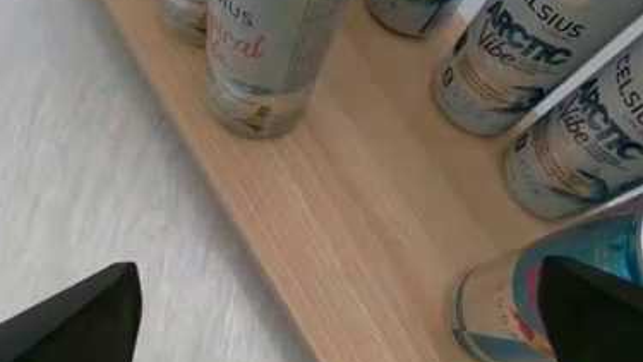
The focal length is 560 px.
Input: Tell me the distance from the viewpoint to the surface at (x=345, y=23).
Output: 342 millimeters
Input: how far is it the surface at (x=516, y=189) to the surface at (x=528, y=127)
Output: 34 millimeters
Input: What is the distance between the camera and the surface at (x=528, y=127)?
Output: 307 millimeters
Input: In this picture, how far from the camera is the surface at (x=81, y=268)?
Output: 296 millimeters
Input: Identify whichever of the surface at (x=431, y=132) and the surface at (x=273, y=57) lies farther from the camera.
Output: the surface at (x=431, y=132)
Input: I'd like the distance from the camera to the surface at (x=516, y=189).
Output: 312 millimeters
Input: Quick one: depth of the surface at (x=50, y=280)?
Output: 290 millimeters
